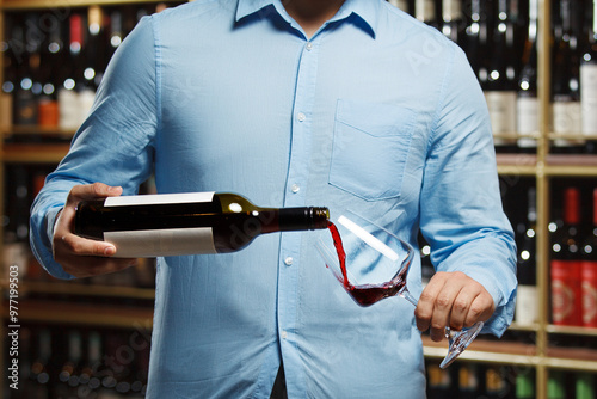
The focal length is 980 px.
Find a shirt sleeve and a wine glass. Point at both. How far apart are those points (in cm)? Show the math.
Shirt sleeve: pixel (468, 195), depth: about 140.1 cm
Wine glass: pixel (377, 269), depth: about 123.4 cm
Gap in the image plane: about 17.2 cm
Depth gap = 140.1 - 123.4 = 16.7 cm
Distance = sqrt(gap in the image plane^2 + depth gap^2) = sqrt(17.2^2 + 16.7^2) = 24.0 cm
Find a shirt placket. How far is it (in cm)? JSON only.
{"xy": [296, 198], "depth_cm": 135.5}
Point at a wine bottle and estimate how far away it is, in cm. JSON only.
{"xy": [188, 223], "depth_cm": 117.1}
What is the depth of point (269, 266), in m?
1.355
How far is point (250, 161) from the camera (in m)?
1.360
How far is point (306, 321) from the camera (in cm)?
135.3
